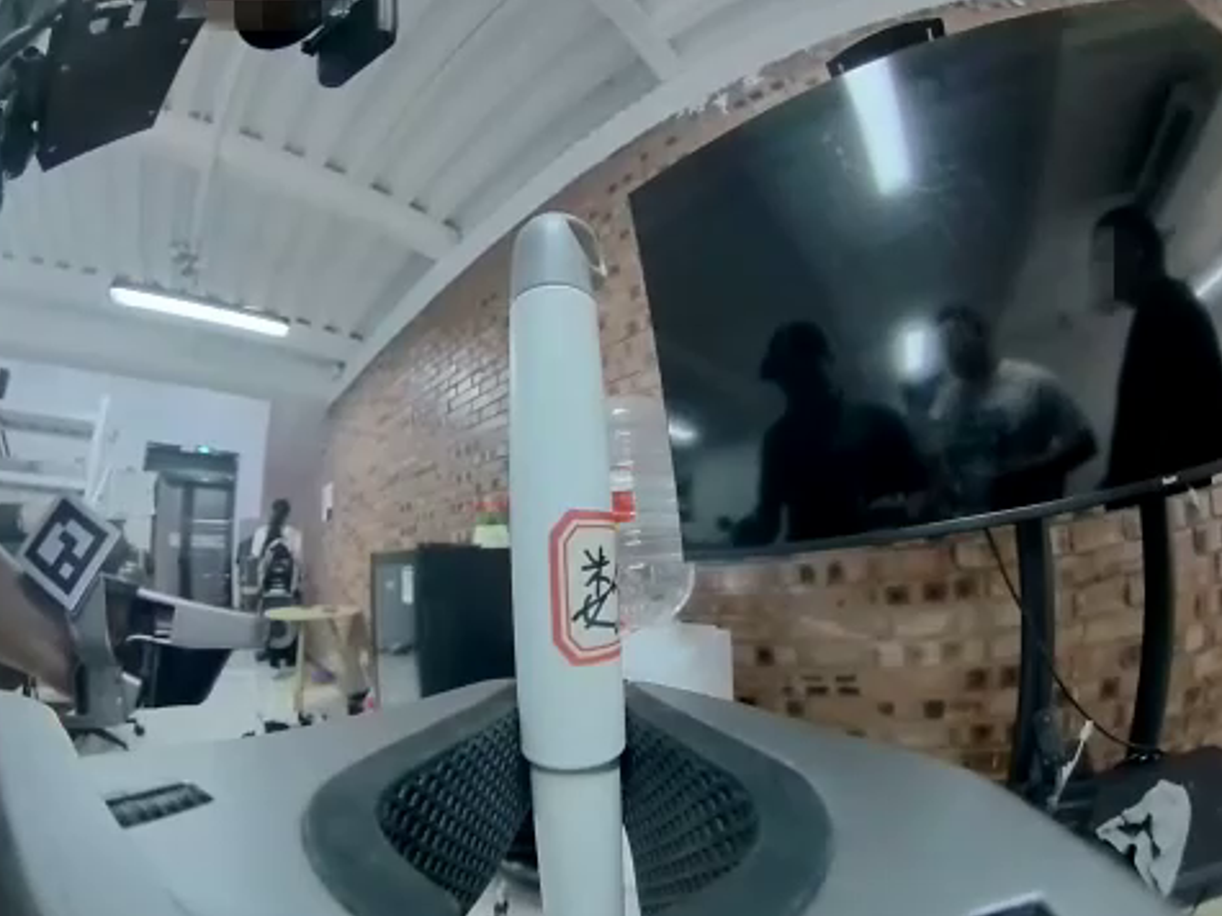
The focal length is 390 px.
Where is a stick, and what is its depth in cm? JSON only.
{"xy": [556, 464], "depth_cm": 8.4}
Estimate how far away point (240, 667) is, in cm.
264.8
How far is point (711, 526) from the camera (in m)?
0.542
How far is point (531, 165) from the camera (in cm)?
176.6
